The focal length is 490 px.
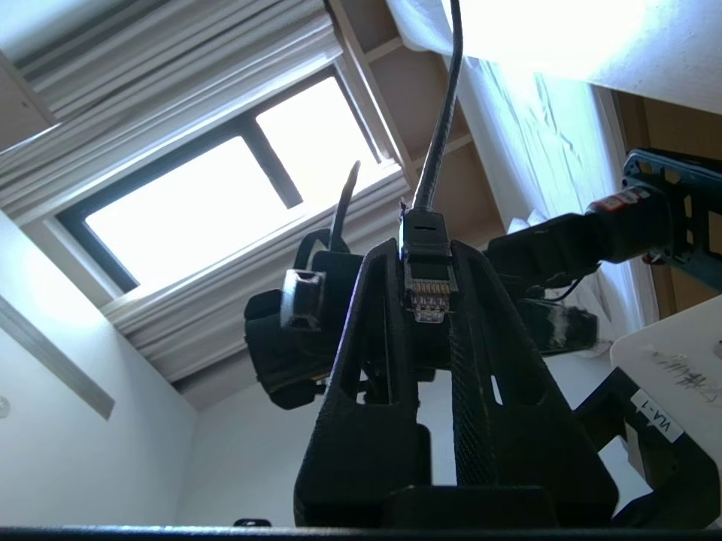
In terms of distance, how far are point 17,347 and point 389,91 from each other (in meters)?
2.186

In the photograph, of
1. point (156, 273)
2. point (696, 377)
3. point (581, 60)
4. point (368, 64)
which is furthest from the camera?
point (156, 273)

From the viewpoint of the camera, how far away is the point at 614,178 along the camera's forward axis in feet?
4.351

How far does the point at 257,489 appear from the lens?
2.507 meters

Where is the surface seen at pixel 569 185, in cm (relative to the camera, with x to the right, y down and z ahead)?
(74.6, -30.2, 168.1)

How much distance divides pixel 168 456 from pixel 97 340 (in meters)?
0.776

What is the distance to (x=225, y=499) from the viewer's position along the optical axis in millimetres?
2560

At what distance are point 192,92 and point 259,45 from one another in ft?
1.424

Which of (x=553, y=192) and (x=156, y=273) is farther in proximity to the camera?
(x=156, y=273)

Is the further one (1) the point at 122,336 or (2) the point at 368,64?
(1) the point at 122,336

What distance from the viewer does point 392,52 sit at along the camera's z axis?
2519 millimetres

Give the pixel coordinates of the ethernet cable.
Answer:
[429,288]

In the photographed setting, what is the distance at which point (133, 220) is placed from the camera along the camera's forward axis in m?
2.962

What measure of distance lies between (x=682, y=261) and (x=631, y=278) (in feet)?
3.490

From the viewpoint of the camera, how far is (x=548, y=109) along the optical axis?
61.05 inches

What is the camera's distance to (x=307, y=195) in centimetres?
303.5

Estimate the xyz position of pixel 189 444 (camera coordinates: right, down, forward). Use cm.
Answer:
(-106.4, 108.9, 304.4)

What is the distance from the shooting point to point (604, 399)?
31.8 cm
